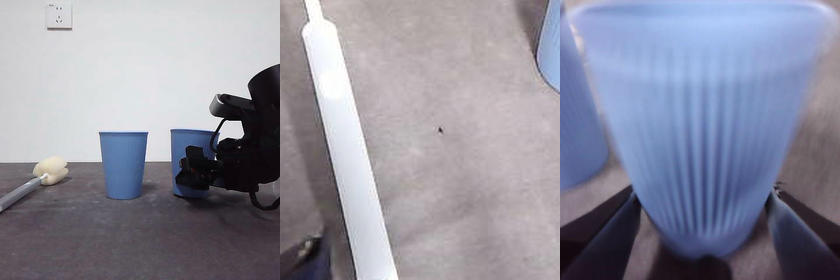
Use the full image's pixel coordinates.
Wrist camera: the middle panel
The difference in camera distance, pixel 457,76 minus the brush near 336,139, is 5.1 cm.
The estimated depth of pixel 476,197 from the camera is 34.4 cm.
A string stretched from pixel 545,34 to pixel 423,107 would measure 8.7 cm.
The segment joining the brush near 336,139 and pixel 291,47 has a length of 7.9 cm.
